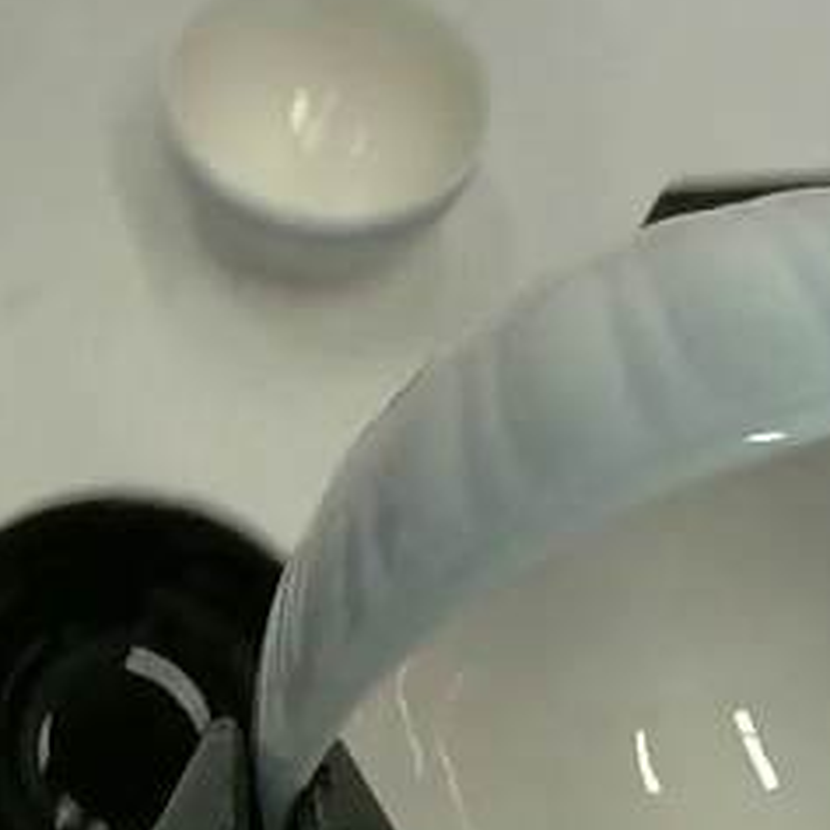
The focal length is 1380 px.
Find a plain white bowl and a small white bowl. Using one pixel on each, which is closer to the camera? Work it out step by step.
Plain white bowl: at (828, 642), depth ≈ 18.7 cm
Small white bowl: at (327, 106), depth ≈ 52.5 cm
Compare the depths: 18.7 < 52.5
Closer to the camera: plain white bowl
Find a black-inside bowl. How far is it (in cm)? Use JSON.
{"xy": [64, 747], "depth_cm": 36.3}
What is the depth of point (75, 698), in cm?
36.5
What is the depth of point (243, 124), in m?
0.516
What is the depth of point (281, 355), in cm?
50.7
